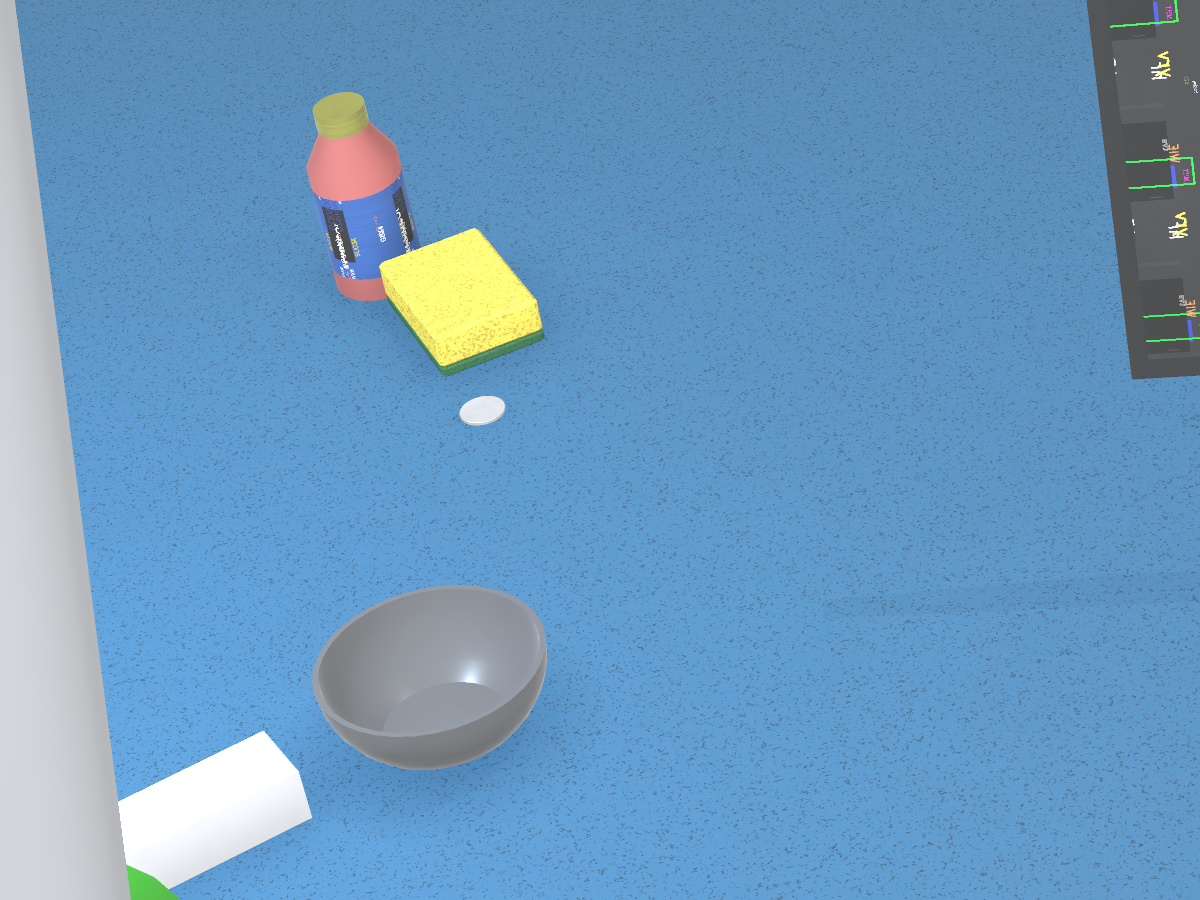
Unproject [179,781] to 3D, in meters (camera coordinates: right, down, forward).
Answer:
(-0.202, 0.159, 1.817)

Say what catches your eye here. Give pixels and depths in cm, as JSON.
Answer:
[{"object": "bowl", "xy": [432, 675], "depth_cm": 188.8}, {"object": "sponge", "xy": [461, 302], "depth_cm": 213.0}]

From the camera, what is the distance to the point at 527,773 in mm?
1826

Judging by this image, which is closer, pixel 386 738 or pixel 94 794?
pixel 94 794

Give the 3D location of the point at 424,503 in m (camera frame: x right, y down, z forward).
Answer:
(-0.094, 0.029, 2.025)

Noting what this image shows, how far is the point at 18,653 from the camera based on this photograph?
1.368 meters

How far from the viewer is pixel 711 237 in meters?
2.190

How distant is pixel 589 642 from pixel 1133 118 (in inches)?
15.70

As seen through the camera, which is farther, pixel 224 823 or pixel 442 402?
pixel 442 402

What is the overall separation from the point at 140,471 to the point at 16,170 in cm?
84.7

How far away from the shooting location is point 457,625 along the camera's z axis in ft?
6.196

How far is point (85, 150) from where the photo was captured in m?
2.409

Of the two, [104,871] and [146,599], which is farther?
[146,599]

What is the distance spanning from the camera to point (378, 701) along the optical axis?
1876mm

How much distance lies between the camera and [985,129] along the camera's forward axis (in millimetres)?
2233

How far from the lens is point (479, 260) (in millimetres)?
2163

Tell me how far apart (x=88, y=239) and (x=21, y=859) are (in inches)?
36.99

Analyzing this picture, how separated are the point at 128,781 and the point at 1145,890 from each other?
515mm
